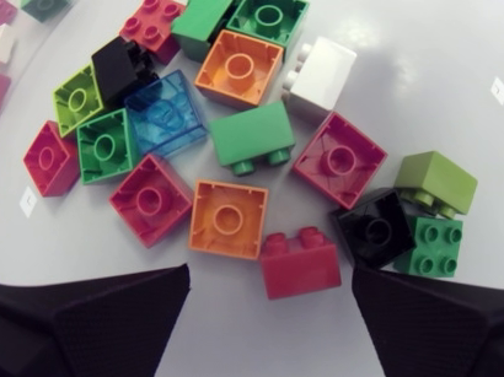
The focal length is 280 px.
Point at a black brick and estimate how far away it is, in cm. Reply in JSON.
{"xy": [373, 230], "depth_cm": 12.6}
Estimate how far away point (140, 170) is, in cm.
11.9
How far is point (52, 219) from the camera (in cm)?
14.1
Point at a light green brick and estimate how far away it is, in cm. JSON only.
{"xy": [437, 182], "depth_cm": 10.9}
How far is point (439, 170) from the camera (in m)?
0.109
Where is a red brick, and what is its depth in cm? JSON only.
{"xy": [300, 265], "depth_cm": 11.1}
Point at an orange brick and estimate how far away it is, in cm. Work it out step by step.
Location: (229, 220)
Endpoints: (192, 214), (263, 225)
Size in pixels = √((263 − 192)² + (225 − 214)²) = 72 px
Physical size ≈ 3.1 cm
Distance from the camera = focal length × physical size / size in pixels = 280 × 3.1 / 72 = 12.1 cm
